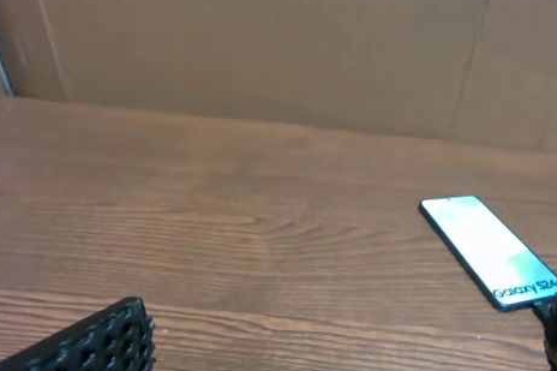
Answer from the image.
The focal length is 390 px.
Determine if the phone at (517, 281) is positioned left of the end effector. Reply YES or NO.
NO
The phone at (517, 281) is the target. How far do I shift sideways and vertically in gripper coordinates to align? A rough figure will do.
Aligning the claw with the phone at (517, 281) in the gripper's own frame takes 16 centimetres to the right and 16 centimetres down.
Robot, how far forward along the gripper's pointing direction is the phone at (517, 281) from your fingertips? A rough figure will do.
Depth-wise, along the approach, the phone at (517, 281) lies in front of the fingers by 20 centimetres.
